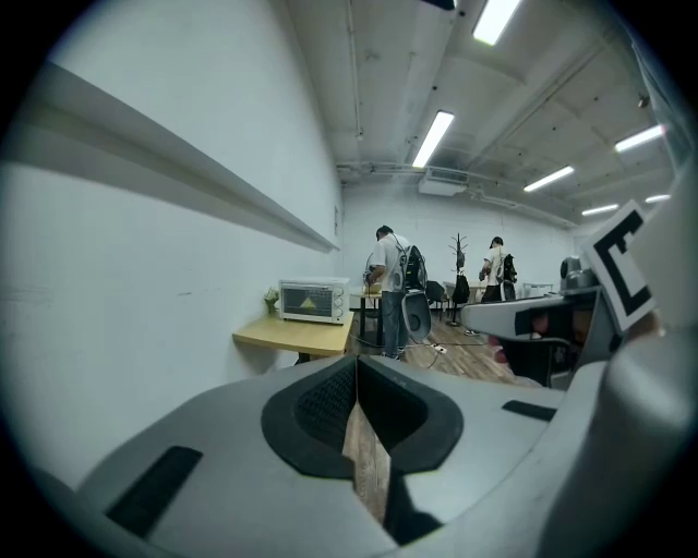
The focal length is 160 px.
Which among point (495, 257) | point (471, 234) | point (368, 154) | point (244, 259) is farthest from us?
point (471, 234)

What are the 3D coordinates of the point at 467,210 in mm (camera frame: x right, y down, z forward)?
(2844, -1628, 3408)

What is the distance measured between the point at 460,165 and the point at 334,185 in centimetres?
284.3

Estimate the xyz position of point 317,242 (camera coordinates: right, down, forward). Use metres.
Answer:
(-0.512, -0.522, 2.434)

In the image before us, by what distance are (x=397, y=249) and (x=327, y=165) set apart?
171.3 cm

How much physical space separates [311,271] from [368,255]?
5.952 feet

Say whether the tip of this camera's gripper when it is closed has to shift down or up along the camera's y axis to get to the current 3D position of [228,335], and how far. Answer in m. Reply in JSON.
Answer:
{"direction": "down", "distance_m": 0.256}

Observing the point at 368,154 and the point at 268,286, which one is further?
the point at 368,154

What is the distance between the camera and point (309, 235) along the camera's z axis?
80.04 inches

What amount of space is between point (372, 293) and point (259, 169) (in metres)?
1.831

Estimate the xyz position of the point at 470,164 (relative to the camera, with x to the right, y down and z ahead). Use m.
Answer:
(2.568, -2.446, 2.678)

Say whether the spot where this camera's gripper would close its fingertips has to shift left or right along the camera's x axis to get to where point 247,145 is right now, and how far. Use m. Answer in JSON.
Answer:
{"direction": "left", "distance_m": 0.490}

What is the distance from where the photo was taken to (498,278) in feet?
6.265

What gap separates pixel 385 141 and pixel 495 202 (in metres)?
3.013

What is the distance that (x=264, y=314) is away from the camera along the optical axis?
108.4 cm

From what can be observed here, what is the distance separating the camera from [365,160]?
9.438 feet

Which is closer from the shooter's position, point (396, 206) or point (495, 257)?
point (495, 257)

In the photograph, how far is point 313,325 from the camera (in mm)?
977

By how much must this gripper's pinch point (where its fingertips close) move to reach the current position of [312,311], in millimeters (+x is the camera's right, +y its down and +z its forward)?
(-254, 163, 895)

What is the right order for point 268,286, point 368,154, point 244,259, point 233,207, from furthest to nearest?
point 368,154
point 268,286
point 244,259
point 233,207

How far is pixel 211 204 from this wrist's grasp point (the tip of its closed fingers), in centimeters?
89.0

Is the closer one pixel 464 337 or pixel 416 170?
pixel 464 337

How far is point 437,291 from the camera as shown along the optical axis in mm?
2980

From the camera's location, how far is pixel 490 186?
289.4 cm

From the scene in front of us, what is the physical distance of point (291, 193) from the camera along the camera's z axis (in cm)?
109.9

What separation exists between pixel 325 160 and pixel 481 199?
3587 millimetres

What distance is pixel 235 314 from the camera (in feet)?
2.582
